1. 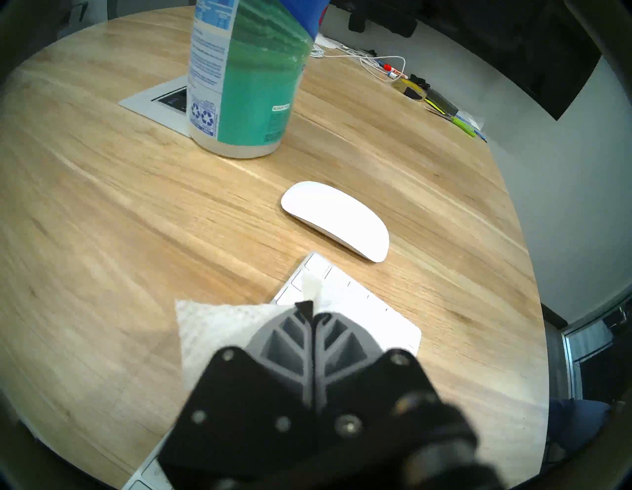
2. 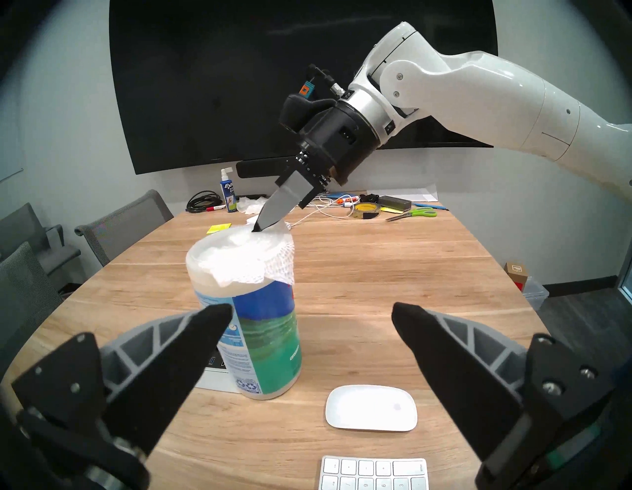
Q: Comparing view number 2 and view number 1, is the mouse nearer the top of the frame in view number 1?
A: yes
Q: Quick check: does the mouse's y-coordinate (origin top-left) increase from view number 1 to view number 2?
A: yes
